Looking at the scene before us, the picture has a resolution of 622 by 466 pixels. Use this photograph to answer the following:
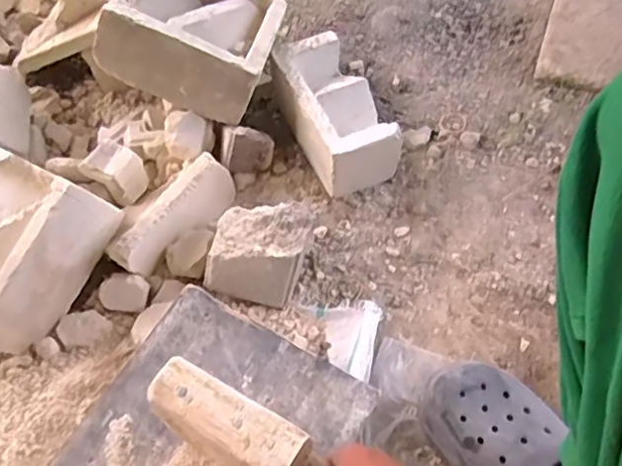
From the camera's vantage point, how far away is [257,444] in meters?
0.49

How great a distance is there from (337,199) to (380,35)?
0.958ft

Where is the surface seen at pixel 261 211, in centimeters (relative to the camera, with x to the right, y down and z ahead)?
(-5.7, -2.5, 70.9)

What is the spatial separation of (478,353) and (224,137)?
42.3 cm

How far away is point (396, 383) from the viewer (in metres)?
0.68

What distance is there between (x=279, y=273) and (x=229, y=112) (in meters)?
0.24

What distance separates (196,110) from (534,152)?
1.507 feet

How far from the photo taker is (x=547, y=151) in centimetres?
82.3

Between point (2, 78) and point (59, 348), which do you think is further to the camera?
point (2, 78)

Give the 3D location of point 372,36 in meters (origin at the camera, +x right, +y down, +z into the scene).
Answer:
(0.095, -0.302, 0.935)

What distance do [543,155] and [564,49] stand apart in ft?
0.53

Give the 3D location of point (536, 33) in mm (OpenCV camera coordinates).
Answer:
(342, -303, 912)

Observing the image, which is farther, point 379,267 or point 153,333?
point 379,267

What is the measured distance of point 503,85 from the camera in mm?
875

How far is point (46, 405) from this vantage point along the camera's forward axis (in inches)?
25.73

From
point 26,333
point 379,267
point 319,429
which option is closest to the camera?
point 319,429

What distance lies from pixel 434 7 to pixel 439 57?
11.1cm

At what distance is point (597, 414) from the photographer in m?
0.36

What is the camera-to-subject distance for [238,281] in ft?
2.34

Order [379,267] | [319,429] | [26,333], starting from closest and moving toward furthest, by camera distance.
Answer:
[319,429] → [26,333] → [379,267]

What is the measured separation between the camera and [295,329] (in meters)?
0.72

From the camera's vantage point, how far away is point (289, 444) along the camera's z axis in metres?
0.50

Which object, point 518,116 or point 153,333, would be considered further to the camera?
point 518,116
